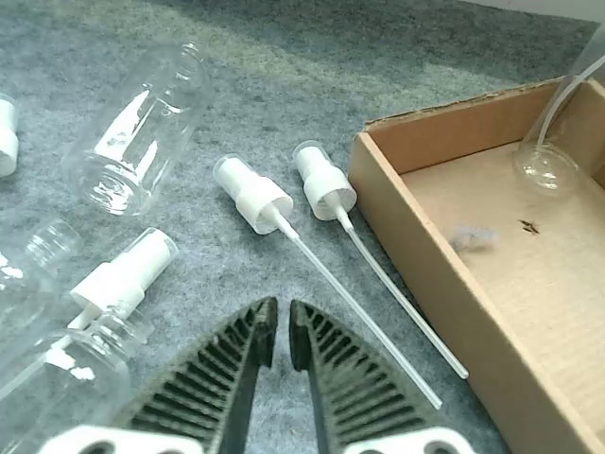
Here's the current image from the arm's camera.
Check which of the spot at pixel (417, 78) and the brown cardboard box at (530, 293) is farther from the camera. spot at pixel (417, 78)
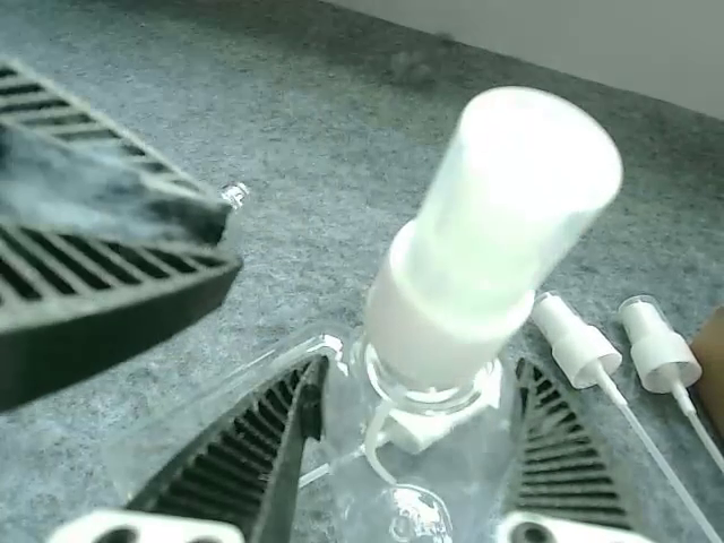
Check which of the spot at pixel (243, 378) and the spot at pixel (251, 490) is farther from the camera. spot at pixel (243, 378)
